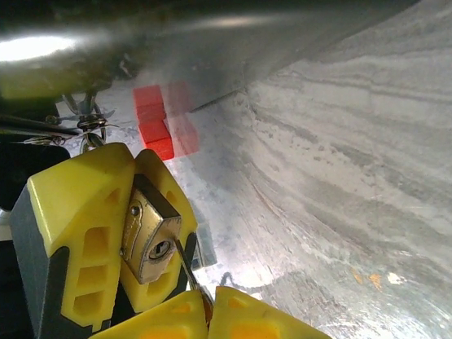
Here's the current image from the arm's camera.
Tell me the width of the brass padlock in the real world. Give it in centimeters. Tell me briefly.
Answer: Looks like 1.9 cm.
Depth estimate for the brass padlock, please. Give it in centimeters. Tell me briefly.
Answer: About 10.0 cm from the camera.
Before I go further, how long is the brass padlock, in centimeters? Tell me briefly.
Answer: close to 3.3 cm
